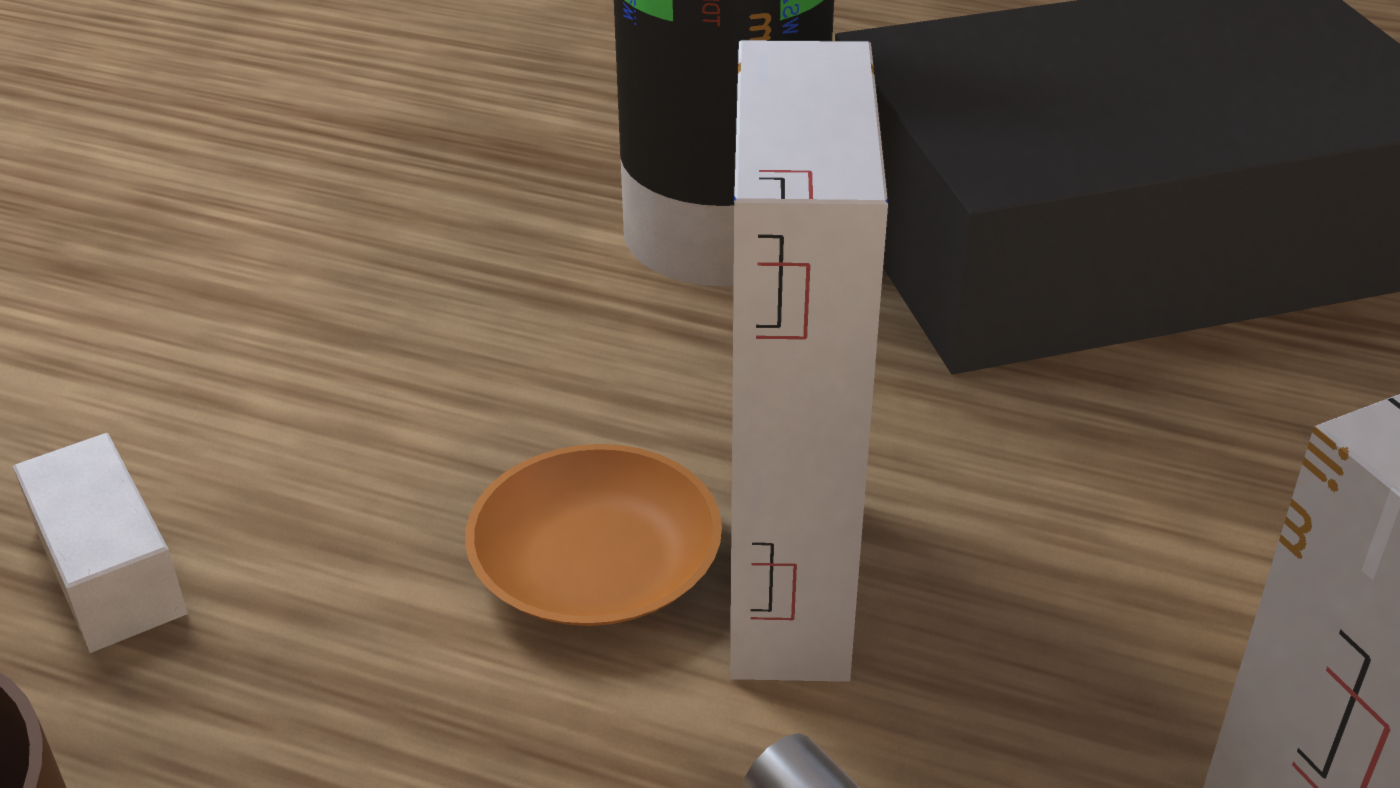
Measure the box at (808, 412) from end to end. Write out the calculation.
True size ~ 19.7 cm
Endpoints: (806, 680), (812, 41)
Size in the image = sqrt((812 - 806)**2 + (680 - 41)**2) = 639 px
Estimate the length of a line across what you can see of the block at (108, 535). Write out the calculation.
True size ~ 3.3 cm
Endpoints: (50, 561), (151, 517)
Size in the image = sqrt((151 - 50)**2 + (561 - 517)**2) = 110 px
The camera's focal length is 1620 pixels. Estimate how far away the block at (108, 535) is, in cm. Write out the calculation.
Distance from the camera = focal length * true size / size in the image = 1620 * 3.3 / 110 = 48.6 cm
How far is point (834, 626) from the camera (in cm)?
49.9
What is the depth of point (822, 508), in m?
0.468
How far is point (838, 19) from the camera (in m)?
0.874
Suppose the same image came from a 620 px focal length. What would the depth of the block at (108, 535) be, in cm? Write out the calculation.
Distance from the camera = focal length * true size / size in the image = 620 * 3.3 / 110 = 18.6 cm
